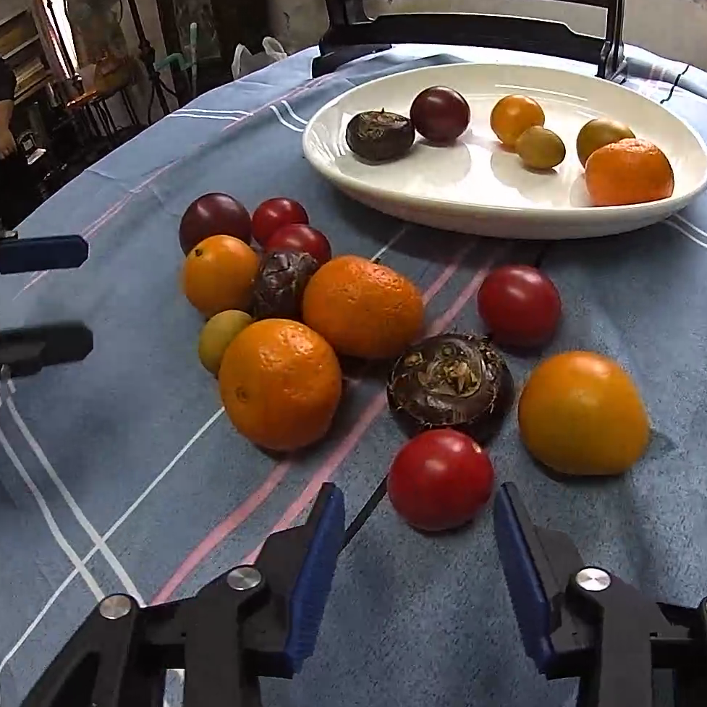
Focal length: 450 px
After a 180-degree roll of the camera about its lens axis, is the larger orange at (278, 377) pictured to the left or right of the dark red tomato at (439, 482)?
Right

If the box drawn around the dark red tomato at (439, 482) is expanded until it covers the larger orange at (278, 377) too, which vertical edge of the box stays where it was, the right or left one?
Right

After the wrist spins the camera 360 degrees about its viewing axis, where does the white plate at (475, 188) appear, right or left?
Right

